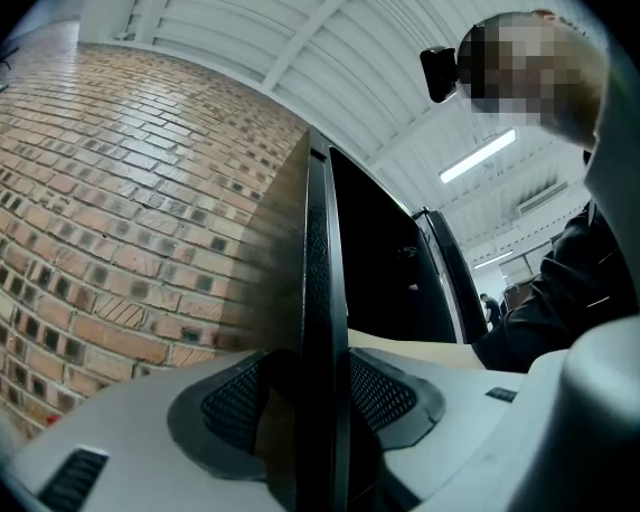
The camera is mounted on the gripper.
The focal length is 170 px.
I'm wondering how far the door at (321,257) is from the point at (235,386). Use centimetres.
9.3 centimetres
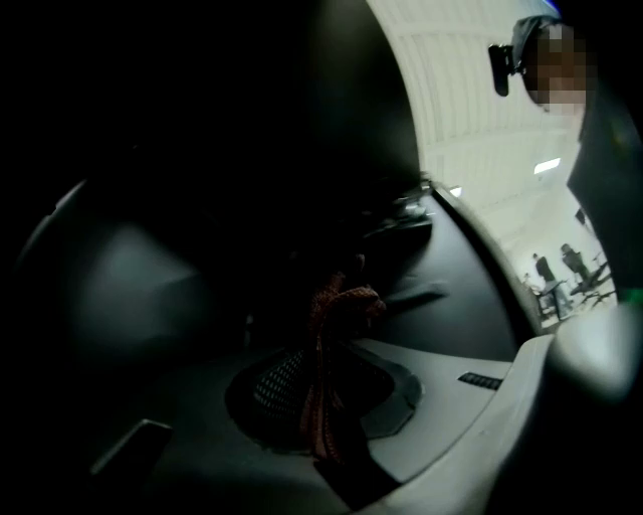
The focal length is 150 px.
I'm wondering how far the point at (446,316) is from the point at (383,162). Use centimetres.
17.6 centimetres
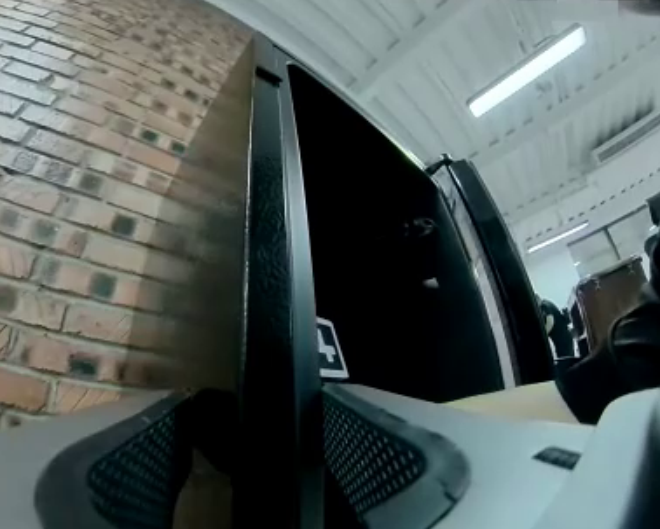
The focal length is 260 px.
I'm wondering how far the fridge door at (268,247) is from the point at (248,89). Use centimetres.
11.3 centimetres
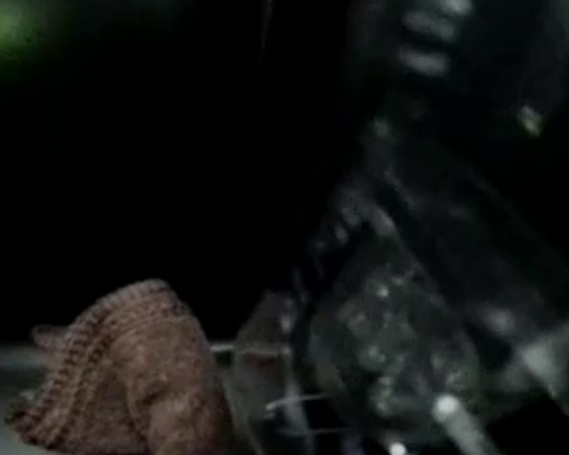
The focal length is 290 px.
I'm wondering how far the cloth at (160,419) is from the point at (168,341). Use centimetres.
2.8 centimetres
